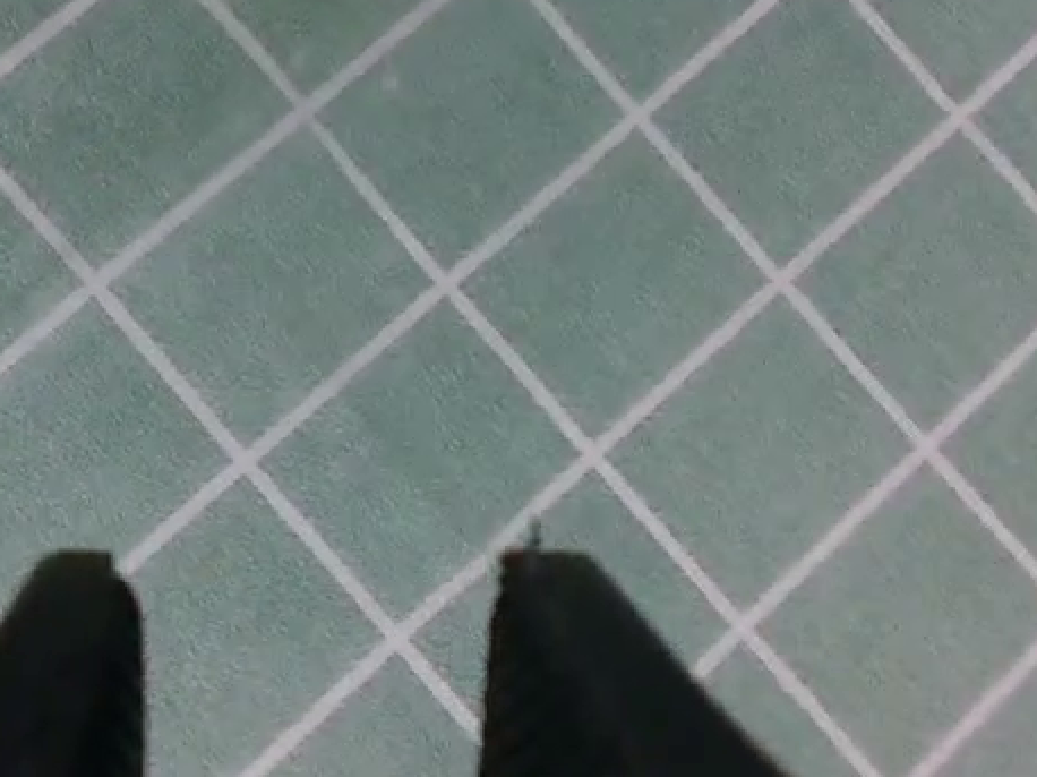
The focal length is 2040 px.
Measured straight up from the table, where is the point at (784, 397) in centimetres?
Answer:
0.0 centimeters
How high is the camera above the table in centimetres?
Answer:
33.1 centimeters
